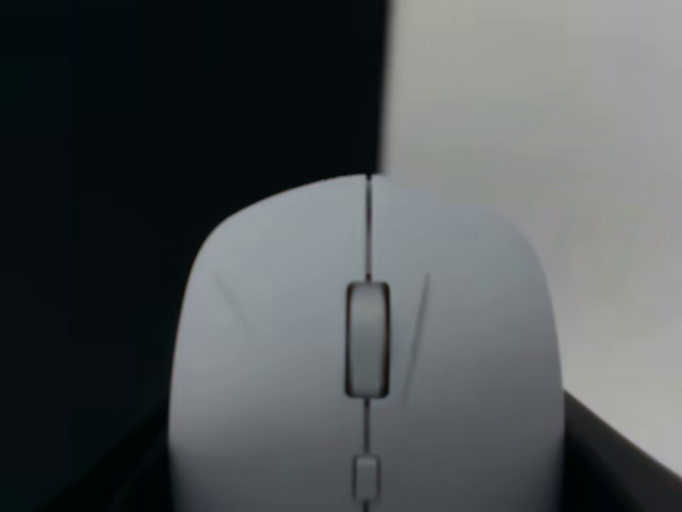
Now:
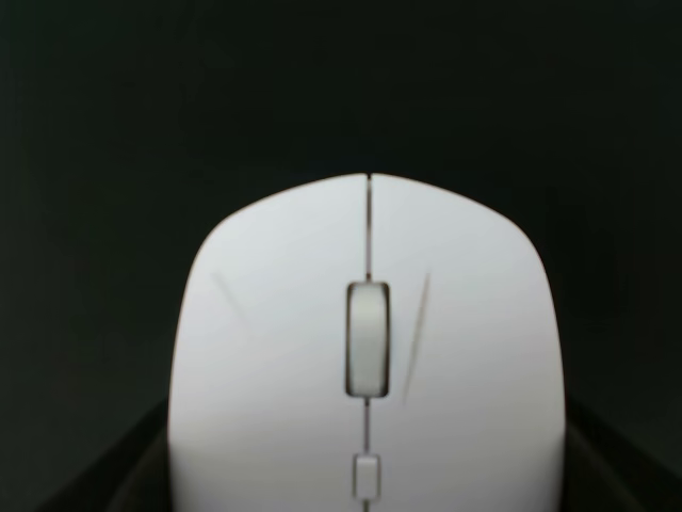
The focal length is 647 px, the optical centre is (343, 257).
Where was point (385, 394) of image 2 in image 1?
moved
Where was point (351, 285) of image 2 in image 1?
moved
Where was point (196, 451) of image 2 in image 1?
moved
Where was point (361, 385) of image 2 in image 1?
moved
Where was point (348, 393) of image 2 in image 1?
moved
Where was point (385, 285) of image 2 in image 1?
moved
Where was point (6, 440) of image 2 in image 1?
out of view
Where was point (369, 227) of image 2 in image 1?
moved
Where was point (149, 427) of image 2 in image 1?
on the gripper
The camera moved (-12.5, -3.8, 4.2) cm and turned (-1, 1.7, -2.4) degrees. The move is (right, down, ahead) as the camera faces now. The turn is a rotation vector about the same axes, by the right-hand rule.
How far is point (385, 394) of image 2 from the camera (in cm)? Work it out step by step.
In image 1: it moved, so can't triangulate
Depth by eye ~ 9.9 cm
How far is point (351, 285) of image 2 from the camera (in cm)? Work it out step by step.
In image 1: it moved, so can't triangulate
Depth by eye ~ 10.2 cm
